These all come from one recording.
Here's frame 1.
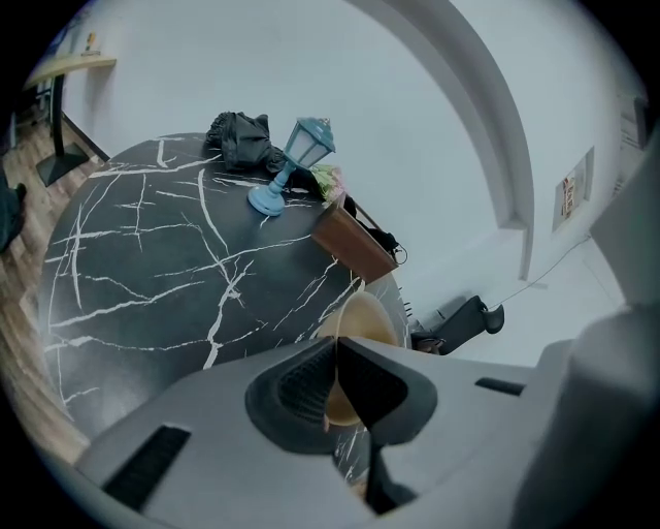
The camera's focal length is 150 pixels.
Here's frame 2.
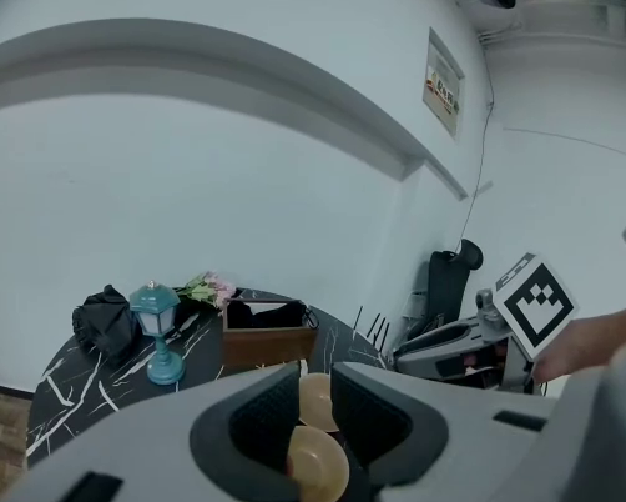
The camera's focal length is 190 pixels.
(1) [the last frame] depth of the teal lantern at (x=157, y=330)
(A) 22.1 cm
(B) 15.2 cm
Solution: A
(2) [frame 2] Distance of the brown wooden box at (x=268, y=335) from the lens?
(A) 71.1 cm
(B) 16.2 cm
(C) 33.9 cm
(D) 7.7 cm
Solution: C
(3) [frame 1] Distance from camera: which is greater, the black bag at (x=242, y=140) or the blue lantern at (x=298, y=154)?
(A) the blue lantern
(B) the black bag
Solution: B
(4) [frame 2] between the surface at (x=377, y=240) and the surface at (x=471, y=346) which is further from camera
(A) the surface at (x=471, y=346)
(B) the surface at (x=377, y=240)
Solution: B
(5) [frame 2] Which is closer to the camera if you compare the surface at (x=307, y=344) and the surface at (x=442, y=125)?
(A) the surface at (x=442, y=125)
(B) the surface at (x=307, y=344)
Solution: B
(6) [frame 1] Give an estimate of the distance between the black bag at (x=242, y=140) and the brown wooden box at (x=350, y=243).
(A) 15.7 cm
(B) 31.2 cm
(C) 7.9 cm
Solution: B
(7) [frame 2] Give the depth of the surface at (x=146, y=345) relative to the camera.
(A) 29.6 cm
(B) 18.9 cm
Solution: A
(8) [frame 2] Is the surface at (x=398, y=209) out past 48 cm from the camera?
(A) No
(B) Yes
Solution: B
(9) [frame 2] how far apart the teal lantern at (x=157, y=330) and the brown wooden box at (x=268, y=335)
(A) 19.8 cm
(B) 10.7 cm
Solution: A
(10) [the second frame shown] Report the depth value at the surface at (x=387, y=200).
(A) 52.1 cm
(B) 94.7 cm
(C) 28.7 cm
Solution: B
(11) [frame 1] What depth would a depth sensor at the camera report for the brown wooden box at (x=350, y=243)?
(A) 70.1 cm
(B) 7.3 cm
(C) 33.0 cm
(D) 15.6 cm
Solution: C
